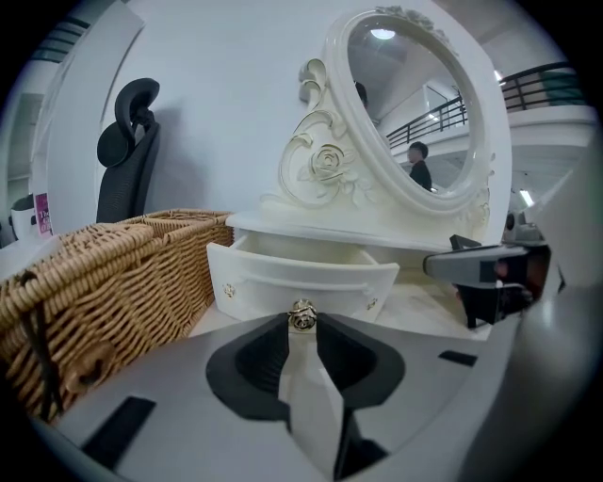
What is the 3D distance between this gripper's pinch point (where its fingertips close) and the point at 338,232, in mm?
80

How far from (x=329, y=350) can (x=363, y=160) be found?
29.7 cm

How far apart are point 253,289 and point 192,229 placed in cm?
7.3

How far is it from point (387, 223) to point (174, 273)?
34.9 cm

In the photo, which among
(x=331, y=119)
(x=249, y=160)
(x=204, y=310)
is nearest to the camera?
(x=204, y=310)

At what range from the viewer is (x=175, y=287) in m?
0.087

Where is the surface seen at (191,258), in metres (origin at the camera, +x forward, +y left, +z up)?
(0.107, 0.097, -0.014)

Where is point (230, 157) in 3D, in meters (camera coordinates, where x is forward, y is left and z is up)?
(0.273, 0.159, 0.190)

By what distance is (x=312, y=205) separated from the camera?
26.4cm

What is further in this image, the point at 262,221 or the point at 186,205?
the point at 186,205

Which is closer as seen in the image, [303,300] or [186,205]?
[303,300]

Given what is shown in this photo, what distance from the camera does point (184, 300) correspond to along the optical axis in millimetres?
97

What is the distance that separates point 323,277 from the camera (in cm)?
10.5

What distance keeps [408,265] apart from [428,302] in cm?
12.7

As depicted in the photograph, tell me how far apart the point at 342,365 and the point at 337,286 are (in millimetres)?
56

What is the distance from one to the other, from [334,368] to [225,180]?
0.366m

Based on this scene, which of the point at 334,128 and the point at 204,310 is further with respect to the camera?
the point at 334,128

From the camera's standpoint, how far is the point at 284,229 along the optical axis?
0.476 ft

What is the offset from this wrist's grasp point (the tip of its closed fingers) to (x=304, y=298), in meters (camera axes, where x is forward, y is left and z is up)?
(0.000, 0.005, 0.008)

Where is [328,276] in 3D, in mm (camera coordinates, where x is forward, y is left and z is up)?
(105, -20, -26)

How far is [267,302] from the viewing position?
0.113m

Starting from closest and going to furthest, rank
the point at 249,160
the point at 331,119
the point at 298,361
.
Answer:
the point at 298,361, the point at 331,119, the point at 249,160

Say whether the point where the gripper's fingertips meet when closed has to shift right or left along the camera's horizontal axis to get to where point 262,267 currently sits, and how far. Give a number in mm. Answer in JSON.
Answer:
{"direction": "left", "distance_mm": 38}

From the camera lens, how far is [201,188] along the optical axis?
0.957ft

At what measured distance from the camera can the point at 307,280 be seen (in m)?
0.105

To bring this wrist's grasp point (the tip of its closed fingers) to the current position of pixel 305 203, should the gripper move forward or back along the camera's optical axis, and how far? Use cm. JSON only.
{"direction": "forward", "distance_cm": 15.3}

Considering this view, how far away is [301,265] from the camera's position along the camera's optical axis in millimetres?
103
